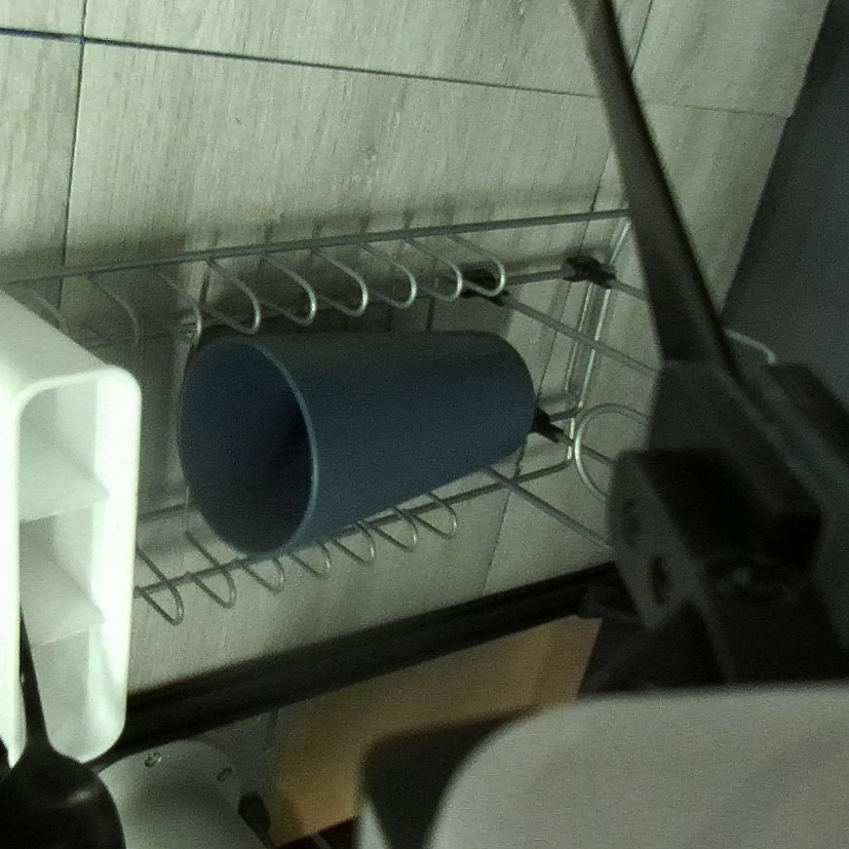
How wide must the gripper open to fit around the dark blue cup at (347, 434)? The estimated width of the dark blue cup at (347, 434) is 78 mm.
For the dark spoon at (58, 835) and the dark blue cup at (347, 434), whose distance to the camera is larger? Of the dark spoon at (58, 835) and the dark blue cup at (347, 434), the one farther from the camera is the dark blue cup.
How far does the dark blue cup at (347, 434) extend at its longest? The longest side of the dark blue cup at (347, 434) is approximately 158 mm.
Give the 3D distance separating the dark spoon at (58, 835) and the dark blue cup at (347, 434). The 3D distance between the dark spoon at (58, 835) and the dark blue cup at (347, 434) comes to 175 mm.
